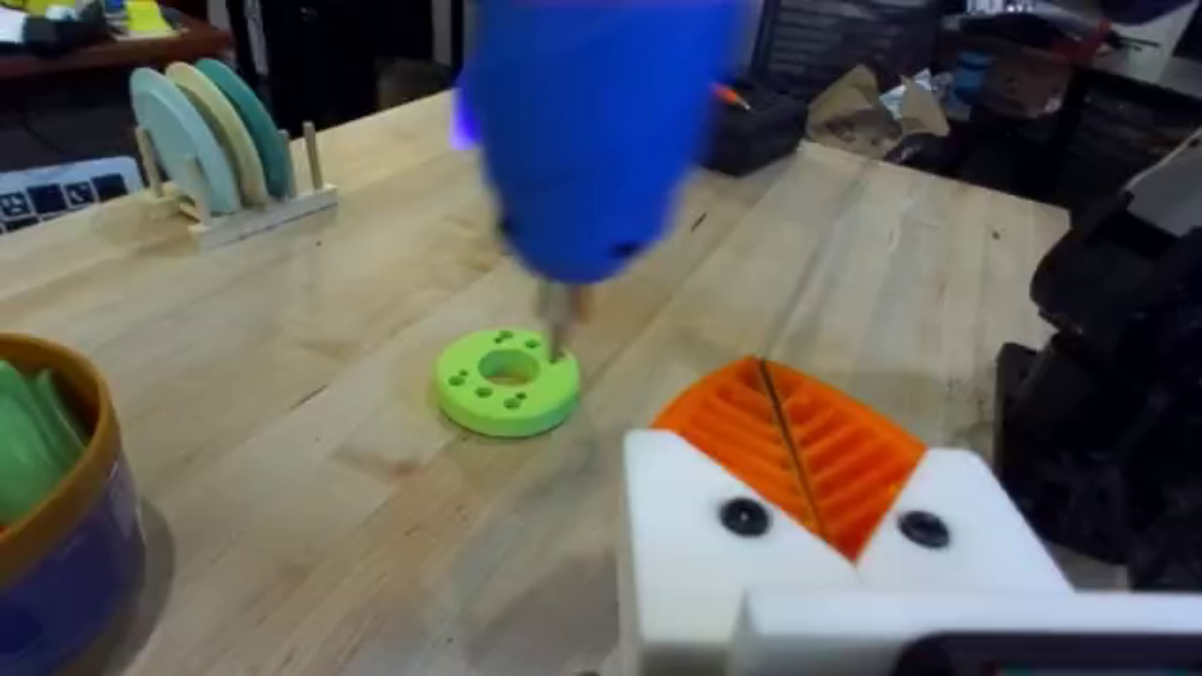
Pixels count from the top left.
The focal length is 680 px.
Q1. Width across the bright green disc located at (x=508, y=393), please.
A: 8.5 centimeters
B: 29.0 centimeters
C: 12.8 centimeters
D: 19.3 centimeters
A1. A

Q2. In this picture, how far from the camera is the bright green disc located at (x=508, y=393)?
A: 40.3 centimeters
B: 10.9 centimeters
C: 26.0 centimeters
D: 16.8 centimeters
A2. A

